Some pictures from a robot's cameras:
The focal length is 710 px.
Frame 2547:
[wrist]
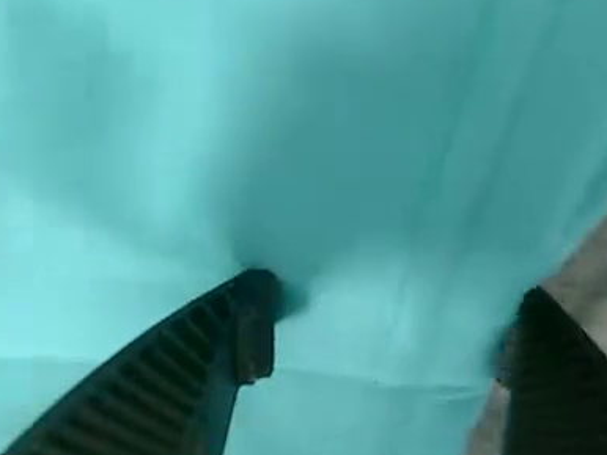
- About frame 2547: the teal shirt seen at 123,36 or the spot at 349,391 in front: the teal shirt seen at 123,36
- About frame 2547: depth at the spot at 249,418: 5.5 inches
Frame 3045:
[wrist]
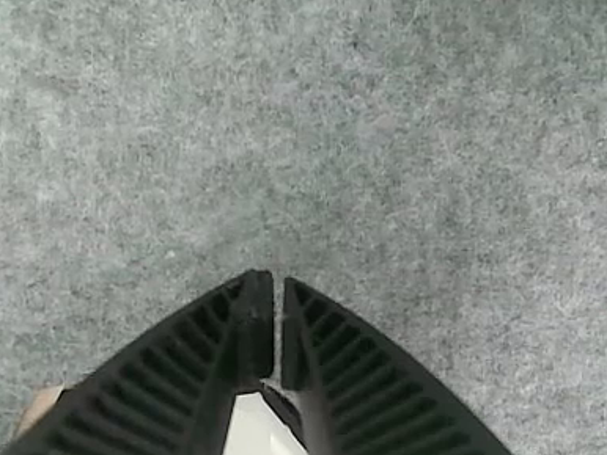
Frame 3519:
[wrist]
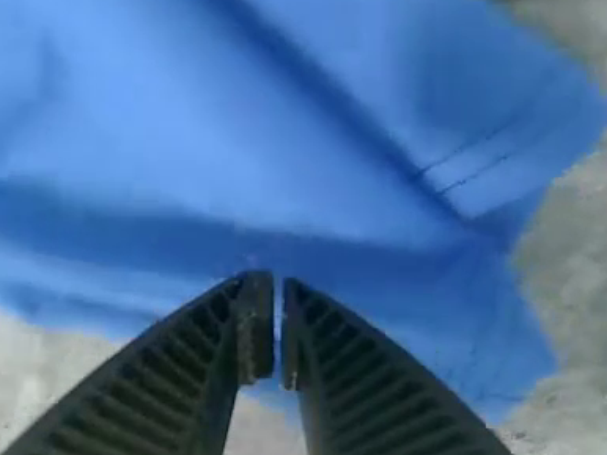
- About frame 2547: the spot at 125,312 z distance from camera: 5.0 inches
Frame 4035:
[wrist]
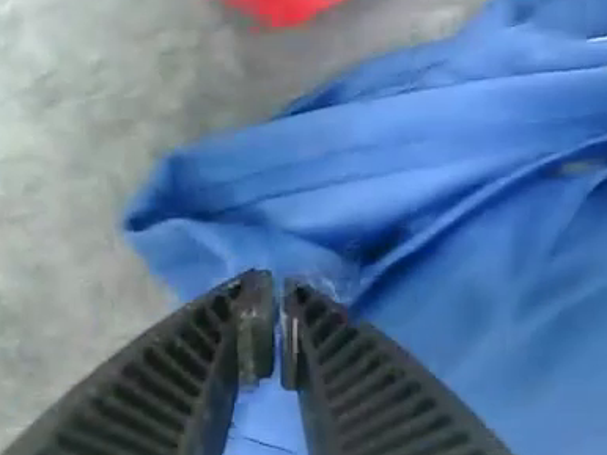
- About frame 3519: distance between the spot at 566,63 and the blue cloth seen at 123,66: 3.9 inches
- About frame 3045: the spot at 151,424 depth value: 3.7 inches
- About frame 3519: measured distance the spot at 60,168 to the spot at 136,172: 0.7 inches
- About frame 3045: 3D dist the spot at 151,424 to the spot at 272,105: 5.3 inches
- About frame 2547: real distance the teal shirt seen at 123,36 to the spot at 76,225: 1.4 inches
